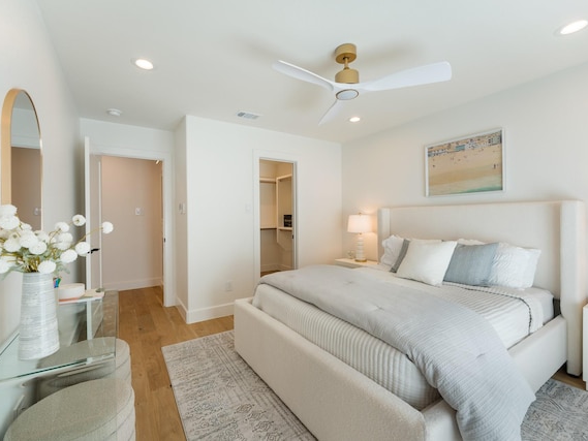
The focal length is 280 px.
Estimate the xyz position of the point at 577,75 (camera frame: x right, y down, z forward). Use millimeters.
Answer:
(2232, -1144, 2309)

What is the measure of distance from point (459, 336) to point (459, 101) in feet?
8.33

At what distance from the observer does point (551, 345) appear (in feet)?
6.54

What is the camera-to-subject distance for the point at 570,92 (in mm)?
2348

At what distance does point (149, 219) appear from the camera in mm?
4665

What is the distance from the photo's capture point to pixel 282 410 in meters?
1.79

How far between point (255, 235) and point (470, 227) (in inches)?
94.0

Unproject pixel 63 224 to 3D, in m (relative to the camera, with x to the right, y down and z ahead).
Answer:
(-0.93, 0.02, 1.11)

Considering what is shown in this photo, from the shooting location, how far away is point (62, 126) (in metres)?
2.18

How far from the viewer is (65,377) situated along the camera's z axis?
3.36ft

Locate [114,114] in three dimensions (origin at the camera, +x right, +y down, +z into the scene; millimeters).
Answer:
(-1969, -1163, 3025)

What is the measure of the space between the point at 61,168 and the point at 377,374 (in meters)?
2.59

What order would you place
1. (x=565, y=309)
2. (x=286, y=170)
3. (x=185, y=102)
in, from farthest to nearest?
(x=286, y=170) > (x=185, y=102) > (x=565, y=309)

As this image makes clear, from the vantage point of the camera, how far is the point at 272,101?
2.82m

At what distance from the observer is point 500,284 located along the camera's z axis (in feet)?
7.62

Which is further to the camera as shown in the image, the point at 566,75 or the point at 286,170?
the point at 286,170

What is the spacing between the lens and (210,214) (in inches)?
130

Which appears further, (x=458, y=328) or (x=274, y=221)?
(x=274, y=221)

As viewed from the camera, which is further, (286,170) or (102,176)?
(286,170)

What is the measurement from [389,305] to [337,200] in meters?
2.98

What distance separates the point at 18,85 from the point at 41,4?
2.12ft

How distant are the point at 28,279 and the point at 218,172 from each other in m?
2.54

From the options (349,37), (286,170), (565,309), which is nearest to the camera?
(349,37)
